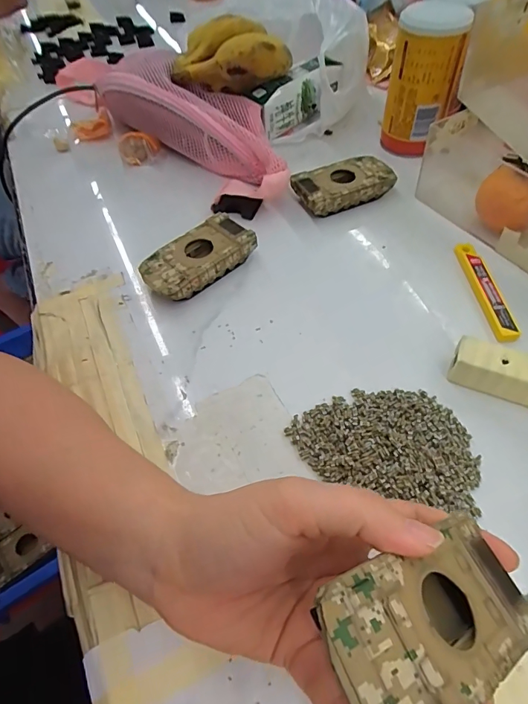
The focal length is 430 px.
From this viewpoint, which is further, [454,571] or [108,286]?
[108,286]

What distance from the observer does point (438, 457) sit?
26.7 cm

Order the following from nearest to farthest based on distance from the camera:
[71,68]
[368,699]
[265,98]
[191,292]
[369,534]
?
[368,699] → [369,534] → [191,292] → [265,98] → [71,68]

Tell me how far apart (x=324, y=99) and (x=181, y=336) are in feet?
1.026

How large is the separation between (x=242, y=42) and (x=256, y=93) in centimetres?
6.1

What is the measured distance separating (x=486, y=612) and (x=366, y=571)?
5.6 cm

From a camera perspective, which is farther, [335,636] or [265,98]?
[265,98]

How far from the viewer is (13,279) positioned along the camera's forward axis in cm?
99.4

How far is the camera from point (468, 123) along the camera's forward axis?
39.8 centimetres

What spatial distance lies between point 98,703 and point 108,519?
103 mm

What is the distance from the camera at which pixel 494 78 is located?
390 mm

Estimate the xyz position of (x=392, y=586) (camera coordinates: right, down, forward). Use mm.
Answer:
(44, 80, 147)

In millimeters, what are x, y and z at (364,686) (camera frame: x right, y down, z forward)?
(29, 96, 123)

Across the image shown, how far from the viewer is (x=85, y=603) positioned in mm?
230

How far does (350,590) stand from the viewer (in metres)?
0.140

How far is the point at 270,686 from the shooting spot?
0.684ft

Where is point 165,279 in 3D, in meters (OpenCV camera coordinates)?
(-0.080, -0.059, 0.351)

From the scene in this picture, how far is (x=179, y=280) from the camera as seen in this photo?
347 mm

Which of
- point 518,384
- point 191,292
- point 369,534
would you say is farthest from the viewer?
point 191,292

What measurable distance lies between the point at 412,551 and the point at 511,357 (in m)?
0.182

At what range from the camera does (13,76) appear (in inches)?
25.85

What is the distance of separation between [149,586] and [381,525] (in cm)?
10.2

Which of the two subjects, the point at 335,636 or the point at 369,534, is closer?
the point at 335,636
